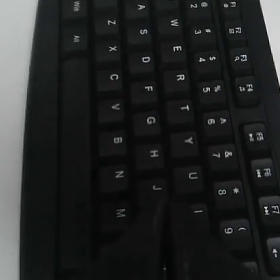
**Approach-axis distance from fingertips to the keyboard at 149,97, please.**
It's 8.0 centimeters.

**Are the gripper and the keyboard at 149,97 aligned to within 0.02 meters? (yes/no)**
No.

